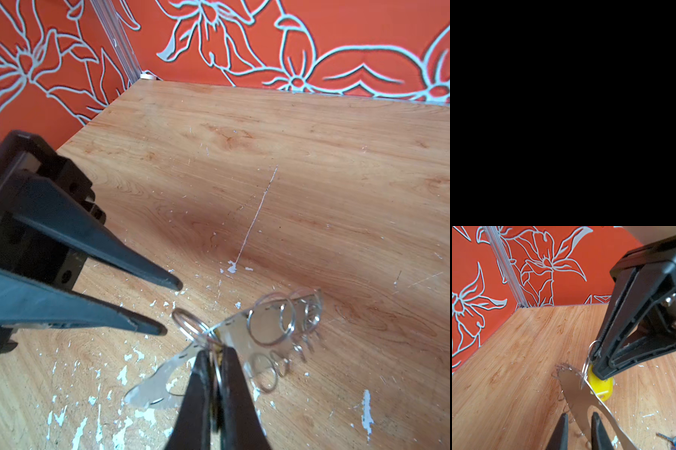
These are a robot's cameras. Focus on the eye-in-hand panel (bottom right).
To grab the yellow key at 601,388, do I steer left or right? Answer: Right.
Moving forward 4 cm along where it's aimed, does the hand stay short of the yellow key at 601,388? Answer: Nope.
